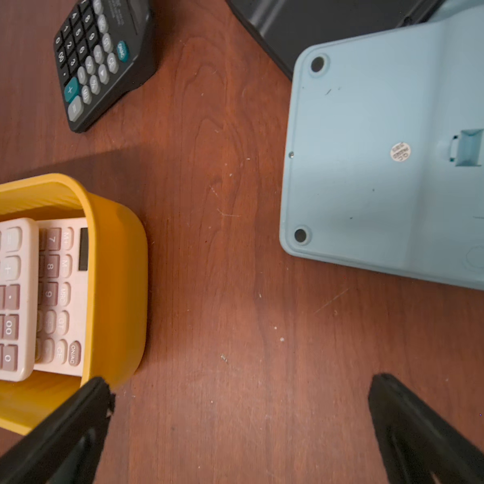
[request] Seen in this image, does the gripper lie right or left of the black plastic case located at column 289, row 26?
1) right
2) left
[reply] 2)
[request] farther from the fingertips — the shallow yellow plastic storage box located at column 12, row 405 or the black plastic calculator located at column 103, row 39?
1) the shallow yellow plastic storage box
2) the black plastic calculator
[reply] 2)
